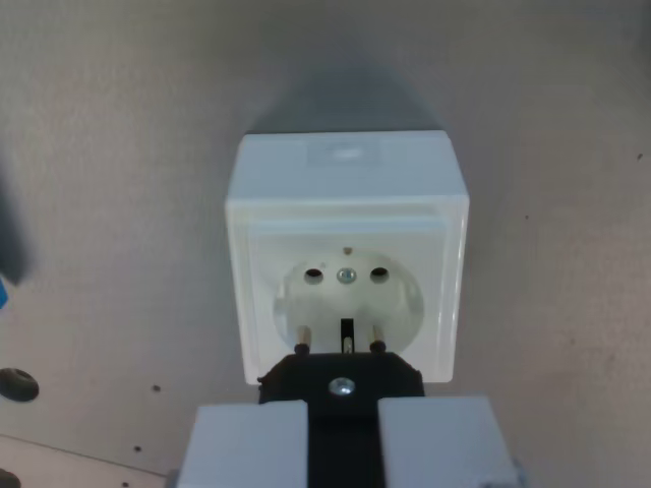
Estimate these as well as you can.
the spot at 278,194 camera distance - 6.0 inches
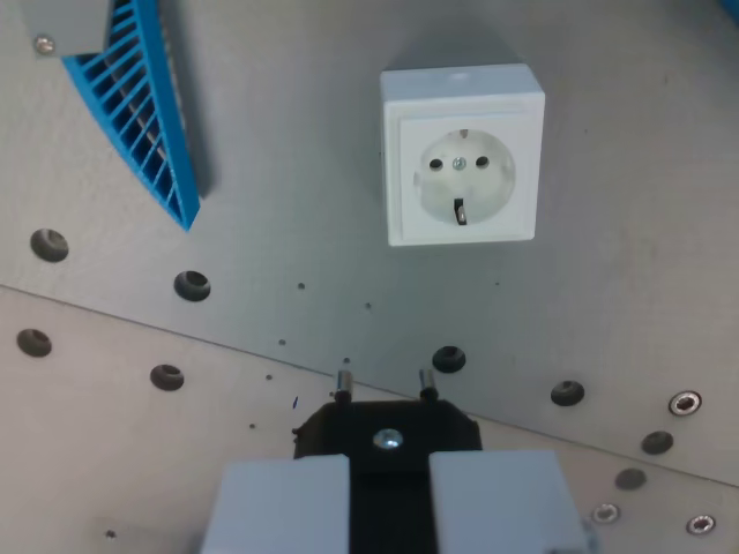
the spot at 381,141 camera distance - 12.4 inches
